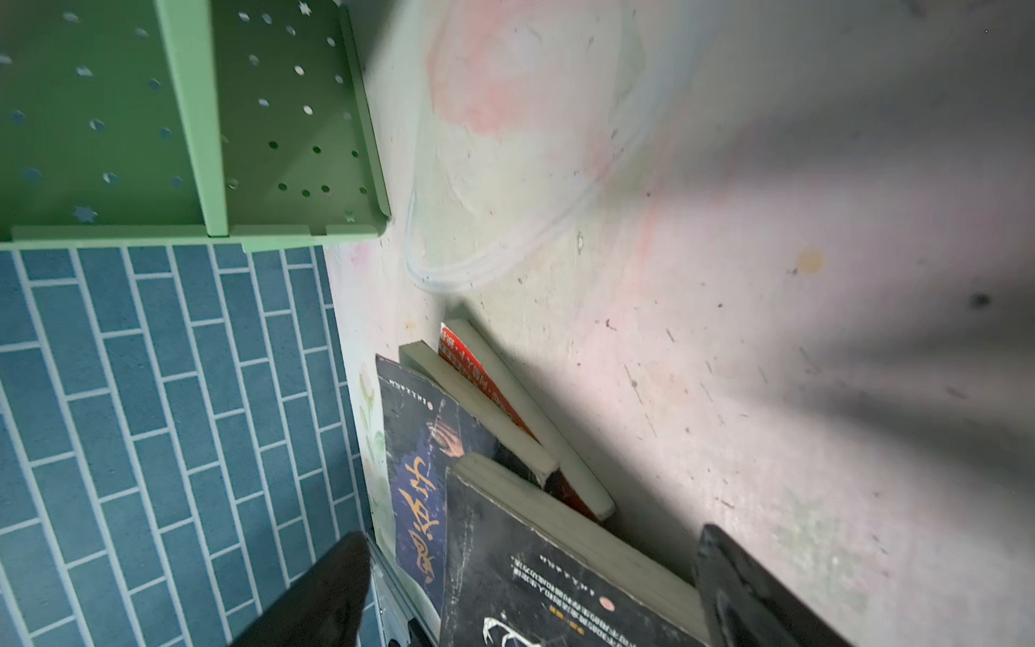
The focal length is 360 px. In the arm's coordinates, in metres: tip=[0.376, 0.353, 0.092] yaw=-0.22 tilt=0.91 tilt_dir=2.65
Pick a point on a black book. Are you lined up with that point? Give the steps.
Black book: at (547, 580)
Where the gripper would land, going straight down: (681, 441)
Gap right in the picture ≈ -0.031 m
Gap up in the picture ≈ -0.060 m
Picture right, in the arm's axes = (cos(yaw), sin(yaw)) = (cos(-0.22), sin(-0.22)) = (0.976, -0.218)
Picture up, in the arm's axes = (-sin(yaw), cos(yaw)) = (0.218, 0.976)
Move = gap right * picture right + gap up * picture up = -0.031 * (0.976, -0.218) + (-0.060) * (0.218, 0.976) = (-0.043, -0.052) m
Target = tip + move = (0.376, 0.353) + (-0.043, -0.052) = (0.333, 0.301) m
Length of the move = sqrt((-0.043)^2 + (-0.052)^2) = 0.067 m
Lined up (within 0.02 m)? 0.067 >= 0.02, so no
